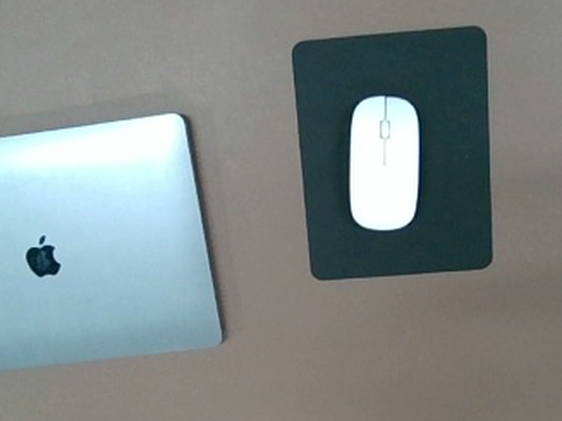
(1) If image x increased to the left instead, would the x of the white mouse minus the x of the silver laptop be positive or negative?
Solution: negative
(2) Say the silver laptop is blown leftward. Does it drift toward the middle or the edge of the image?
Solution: the edge
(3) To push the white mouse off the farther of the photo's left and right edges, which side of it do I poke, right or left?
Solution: right
